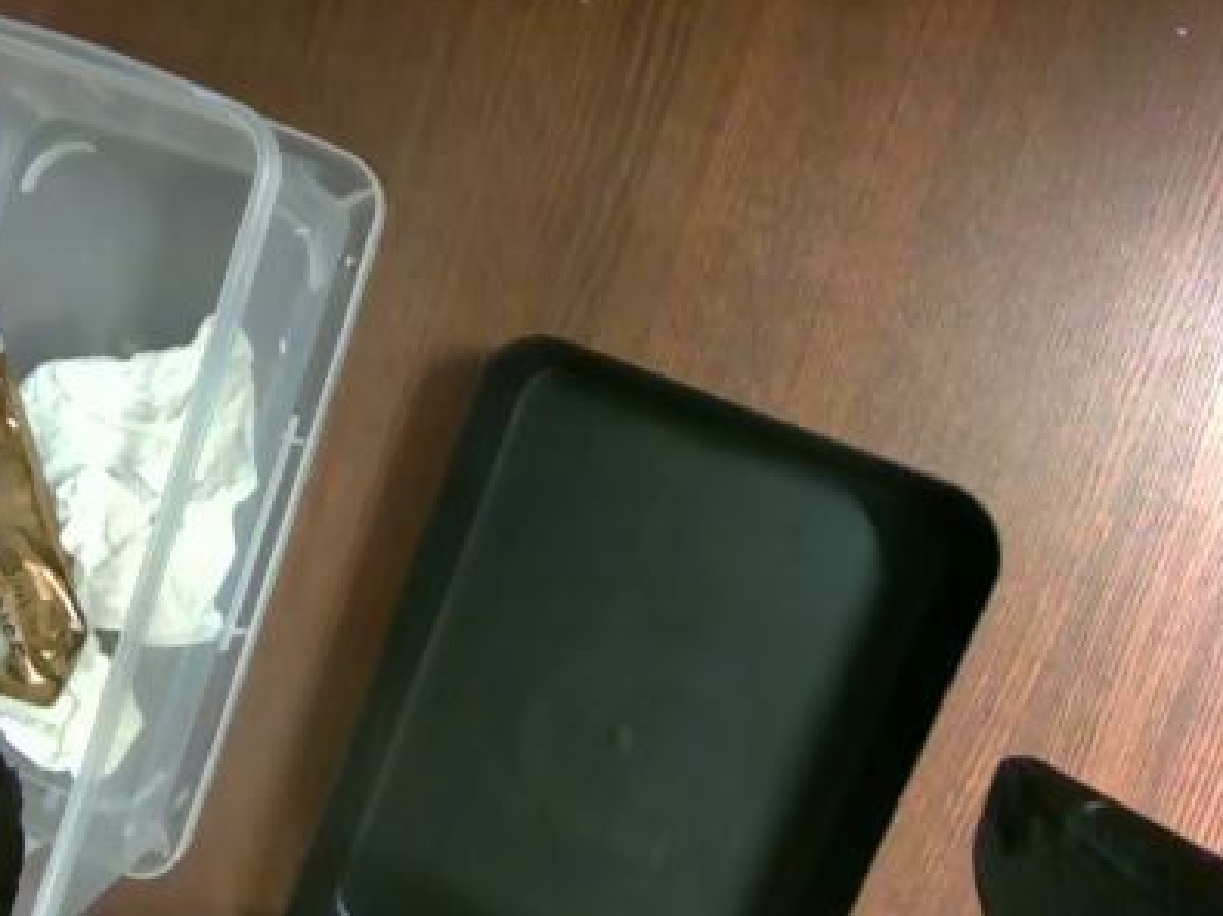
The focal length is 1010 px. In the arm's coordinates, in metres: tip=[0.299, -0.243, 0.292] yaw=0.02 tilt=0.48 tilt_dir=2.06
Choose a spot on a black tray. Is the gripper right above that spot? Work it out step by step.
Black tray: at (698, 589)
Going straight down, the gripper lands at: (674, 522)
Offset right in the picture ≈ 0.009 m
Offset up in the picture ≈ -0.025 m
Picture right, in the arm's axes = (cos(yaw), sin(yaw)) = (cos(0.02), sin(0.02)) = (1.000, 0.020)
Picture up, in the arm's axes = (-sin(yaw), cos(yaw)) = (-0.020, 1.000)
Move = offset right · picture right + offset up · picture up = 0.009 · (1.000, 0.020) + (-0.025) · (-0.020, 1.000) = (0.009, -0.025) m
New position = tip + move = (0.299, -0.243) + (0.009, -0.025) = (0.308, -0.268) m
Length of the move = √(0.009² + (-0.025)²) = 0.027 m
Lined up (within 0.02 m)? 0.027 ≥ 0.02, so no
